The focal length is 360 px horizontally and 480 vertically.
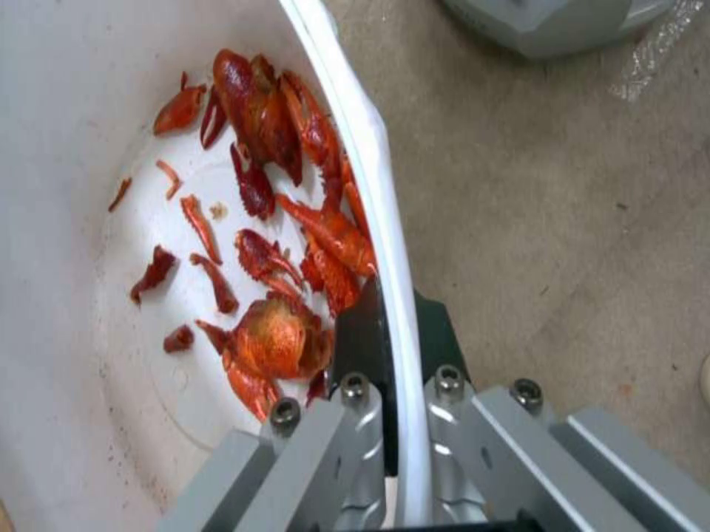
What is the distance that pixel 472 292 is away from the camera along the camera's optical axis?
73.7 cm

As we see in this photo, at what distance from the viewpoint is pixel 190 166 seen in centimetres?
19.4

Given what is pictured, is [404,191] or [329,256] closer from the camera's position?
[329,256]

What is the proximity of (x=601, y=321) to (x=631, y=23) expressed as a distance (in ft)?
1.241

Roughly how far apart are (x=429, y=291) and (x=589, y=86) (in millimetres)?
411

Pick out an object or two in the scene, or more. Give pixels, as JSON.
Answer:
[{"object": "container", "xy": [66, 111]}]

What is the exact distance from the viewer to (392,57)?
79.3 centimetres

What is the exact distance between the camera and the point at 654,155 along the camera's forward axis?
0.630m

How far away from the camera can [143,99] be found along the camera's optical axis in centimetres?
18.3

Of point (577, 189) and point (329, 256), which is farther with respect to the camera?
point (577, 189)

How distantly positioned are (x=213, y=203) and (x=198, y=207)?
0.010 m

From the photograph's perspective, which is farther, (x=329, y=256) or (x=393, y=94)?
(x=393, y=94)

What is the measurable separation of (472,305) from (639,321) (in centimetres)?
28.7

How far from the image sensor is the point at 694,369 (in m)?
0.618

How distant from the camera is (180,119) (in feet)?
0.611

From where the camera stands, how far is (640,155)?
63.8 centimetres

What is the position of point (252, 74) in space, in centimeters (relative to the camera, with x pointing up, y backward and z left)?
(6.7, -16.7, 4.7)

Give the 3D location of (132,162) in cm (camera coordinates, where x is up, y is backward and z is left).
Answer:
(4.3, -19.4, 11.9)
